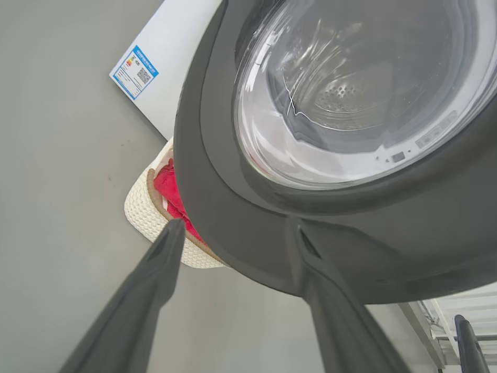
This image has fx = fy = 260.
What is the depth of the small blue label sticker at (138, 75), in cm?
55.0
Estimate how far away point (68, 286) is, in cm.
41.6
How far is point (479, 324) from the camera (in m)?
1.885
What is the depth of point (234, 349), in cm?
65.6
